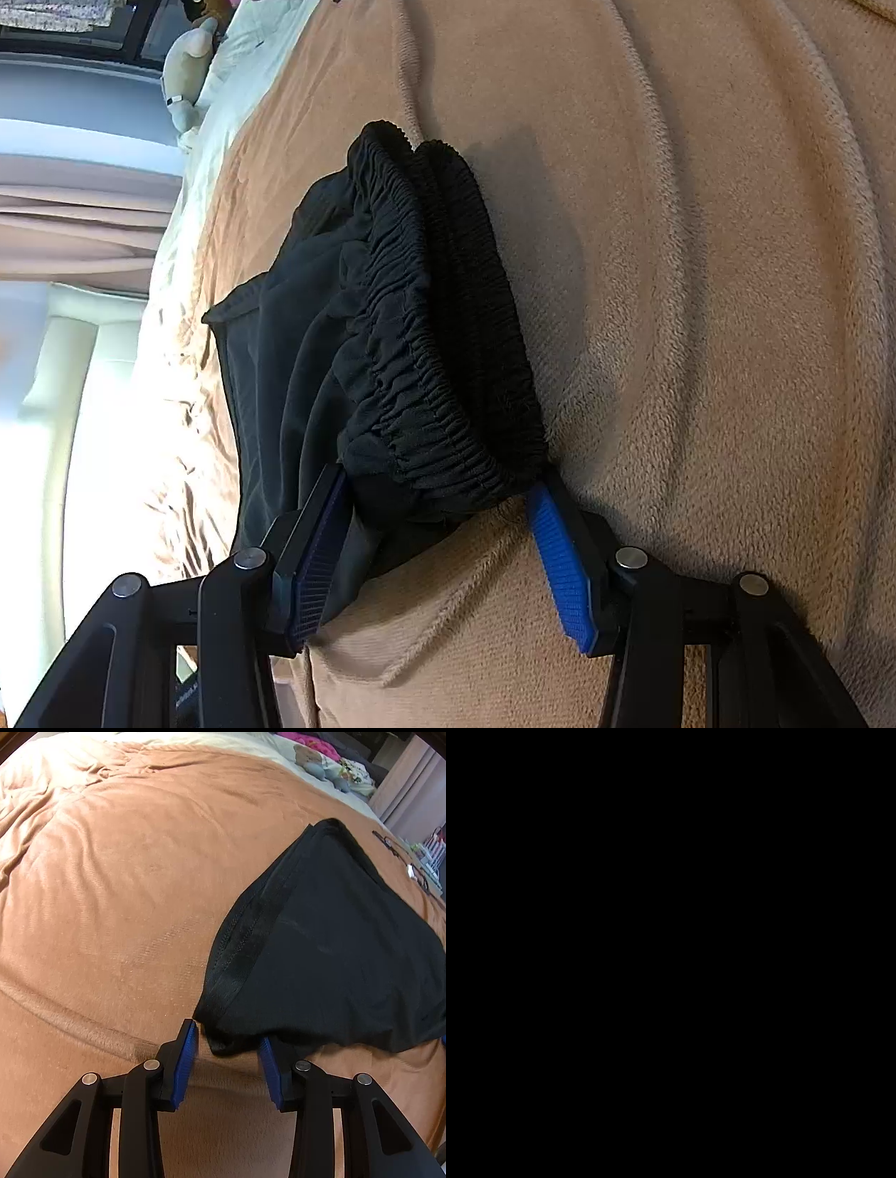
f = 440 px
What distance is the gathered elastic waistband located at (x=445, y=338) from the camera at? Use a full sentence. As far as I can tell, the gathered elastic waistband located at (x=445, y=338) is 5in from the camera.
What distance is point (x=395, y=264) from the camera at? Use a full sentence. As far as I can tell, point (x=395, y=264) is 5in from the camera.
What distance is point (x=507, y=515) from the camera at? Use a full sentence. As far as I can tell, point (x=507, y=515) is 5in from the camera.
